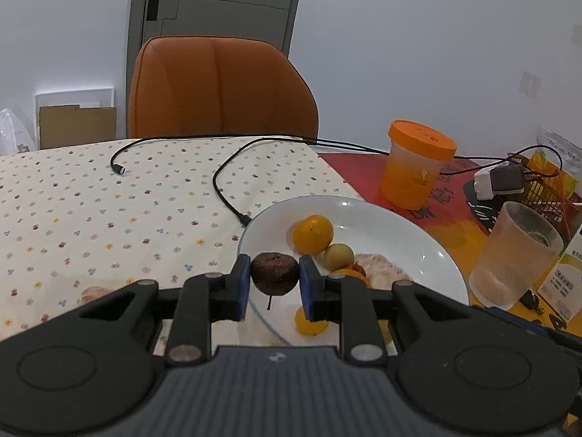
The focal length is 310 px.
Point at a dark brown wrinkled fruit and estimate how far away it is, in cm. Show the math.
Position in the image: (275, 272)
Edges: (275, 252), (275, 296)
Size in pixels = 296 − 252 = 44 px
Physical size ≈ 2.0 cm
Depth = focal length × physical size / size in pixels = 310 × 2.0 / 44 = 14.1 cm
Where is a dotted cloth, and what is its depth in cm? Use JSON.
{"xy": [51, 210], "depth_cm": 27.8}
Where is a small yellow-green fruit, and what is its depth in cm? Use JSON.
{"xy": [339, 255], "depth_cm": 26.8}
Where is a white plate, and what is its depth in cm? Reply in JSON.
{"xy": [425, 239], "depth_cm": 29.3}
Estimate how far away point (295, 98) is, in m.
0.73
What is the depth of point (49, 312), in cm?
18.1
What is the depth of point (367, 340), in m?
0.07
